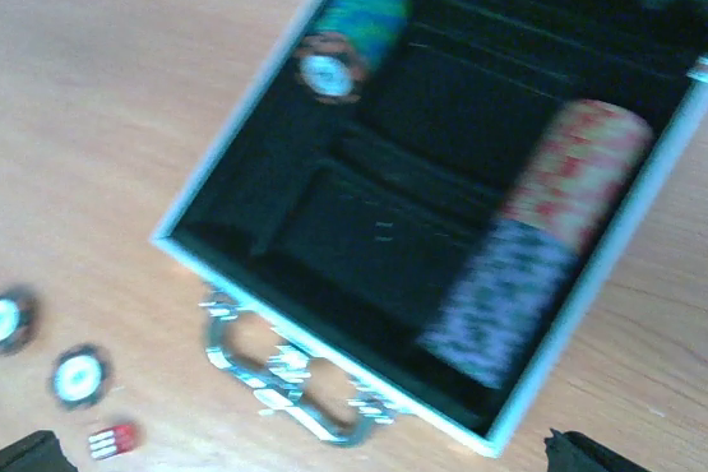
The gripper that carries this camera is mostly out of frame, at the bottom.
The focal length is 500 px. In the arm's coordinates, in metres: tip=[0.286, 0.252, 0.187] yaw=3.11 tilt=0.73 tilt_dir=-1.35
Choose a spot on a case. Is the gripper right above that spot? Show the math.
Case: pixel (281, 217)
Going straight down, the gripper lands at: (381, 429)
Gap right in the picture ~ -0.052 m
Gap up in the picture ~ 0.115 m
Picture right, in the arm's axes = (cos(yaw), sin(yaw)) = (cos(3.11), sin(3.11)) = (-1.000, 0.032)
Picture up, in the arm's axes = (-sin(yaw), cos(yaw)) = (-0.032, -1.000)
Move = gap right * picture right + gap up * picture up = -0.052 * (-1.000, 0.032) + 0.115 * (-0.032, -1.000) = (0.048, -0.117) m
Goal = tip + move = (0.286, 0.252) + (0.048, -0.117) = (0.334, 0.135) m
Length of the move = sqrt(0.048**2 + (-0.117)**2) = 0.126 m
Lined up (within 0.02 m)? 0.126 >= 0.02, so no
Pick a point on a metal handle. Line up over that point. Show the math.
Metal handle: pixel (278, 383)
Going straight down, the gripper lands at: (381, 429)
Gap right in the picture ~ -0.056 m
Gap up in the picture ~ 0.023 m
Picture right, in the arm's axes = (cos(yaw), sin(yaw)) = (cos(3.11), sin(3.11)) = (-1.000, 0.032)
Picture up, in the arm's axes = (-sin(yaw), cos(yaw)) = (-0.032, -1.000)
Move = gap right * picture right + gap up * picture up = -0.056 * (-1.000, 0.032) + 0.023 * (-0.032, -1.000) = (0.055, -0.025) m
Goal = tip + move = (0.286, 0.252) + (0.055, -0.025) = (0.341, 0.227) m
Length of the move = sqrt(0.055**2 + (-0.025)**2) = 0.060 m
Already lined up (within 0.02 m)? 0.060 >= 0.02, so no
